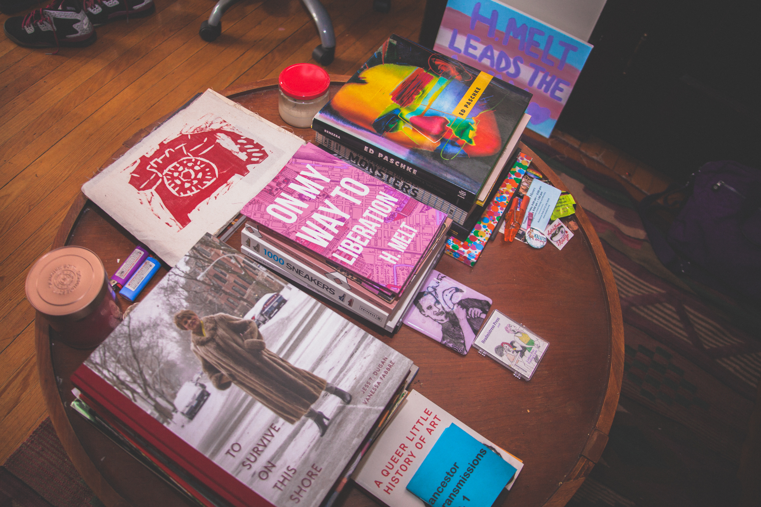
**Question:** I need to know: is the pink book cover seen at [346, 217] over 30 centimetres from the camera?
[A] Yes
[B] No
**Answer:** [A] Yes

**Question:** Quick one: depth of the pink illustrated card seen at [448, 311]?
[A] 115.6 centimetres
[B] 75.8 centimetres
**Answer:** [B] 75.8 centimetres

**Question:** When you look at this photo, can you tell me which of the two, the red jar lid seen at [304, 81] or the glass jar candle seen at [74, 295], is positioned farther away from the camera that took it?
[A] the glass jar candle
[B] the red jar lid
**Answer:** [B] the red jar lid

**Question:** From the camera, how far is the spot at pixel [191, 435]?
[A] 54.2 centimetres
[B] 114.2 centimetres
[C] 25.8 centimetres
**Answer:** [A] 54.2 centimetres

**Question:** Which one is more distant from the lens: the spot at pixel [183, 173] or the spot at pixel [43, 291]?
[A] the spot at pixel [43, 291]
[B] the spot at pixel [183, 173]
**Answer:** [B] the spot at pixel [183, 173]

